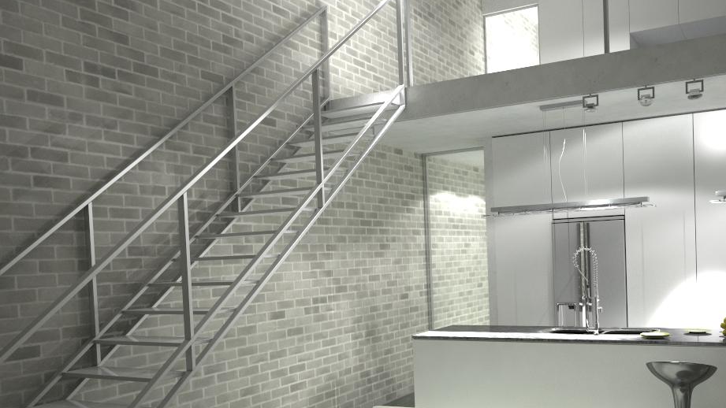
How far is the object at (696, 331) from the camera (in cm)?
572.2
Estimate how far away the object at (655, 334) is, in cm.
549.3
